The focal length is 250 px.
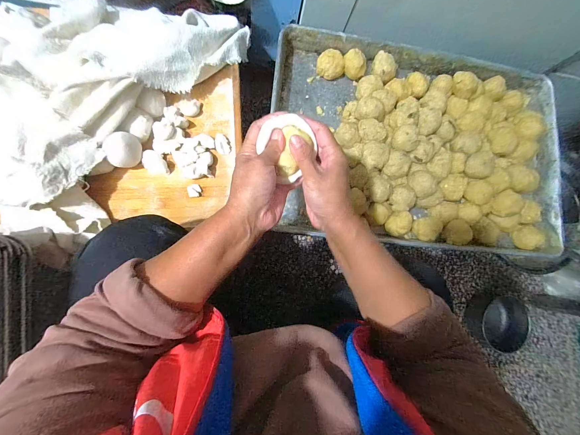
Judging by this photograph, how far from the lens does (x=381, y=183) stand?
45.2 cm

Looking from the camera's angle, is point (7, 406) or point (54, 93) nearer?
point (7, 406)

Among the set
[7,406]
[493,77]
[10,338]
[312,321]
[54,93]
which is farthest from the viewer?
[312,321]

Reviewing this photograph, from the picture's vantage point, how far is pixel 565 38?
0.473 metres

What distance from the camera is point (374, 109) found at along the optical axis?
46.7 cm

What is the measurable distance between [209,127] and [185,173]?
101 millimetres

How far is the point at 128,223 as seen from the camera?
0.363 meters

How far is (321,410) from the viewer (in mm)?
206

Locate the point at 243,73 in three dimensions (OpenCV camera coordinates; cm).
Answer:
(-11.9, -36.5, 64.8)

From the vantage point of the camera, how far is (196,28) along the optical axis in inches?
17.46

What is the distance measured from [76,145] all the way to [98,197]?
9.2cm

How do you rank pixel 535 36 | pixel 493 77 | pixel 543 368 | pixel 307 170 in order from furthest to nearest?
1. pixel 543 368
2. pixel 493 77
3. pixel 535 36
4. pixel 307 170

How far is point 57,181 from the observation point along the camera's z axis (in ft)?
1.239

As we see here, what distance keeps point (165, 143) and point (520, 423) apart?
1.889ft

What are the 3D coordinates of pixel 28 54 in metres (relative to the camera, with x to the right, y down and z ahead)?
(-0.399, -0.249, 0.391)

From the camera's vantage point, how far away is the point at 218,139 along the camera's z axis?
1.569 feet

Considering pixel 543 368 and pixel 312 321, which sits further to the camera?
pixel 543 368

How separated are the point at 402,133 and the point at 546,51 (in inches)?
13.26

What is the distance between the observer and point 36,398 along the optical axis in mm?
174

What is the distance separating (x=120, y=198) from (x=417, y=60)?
0.635 meters

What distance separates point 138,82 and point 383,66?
17.46 inches

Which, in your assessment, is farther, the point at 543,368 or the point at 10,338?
the point at 543,368

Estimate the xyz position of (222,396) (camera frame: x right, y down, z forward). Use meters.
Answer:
(-0.048, 0.129, 0.181)
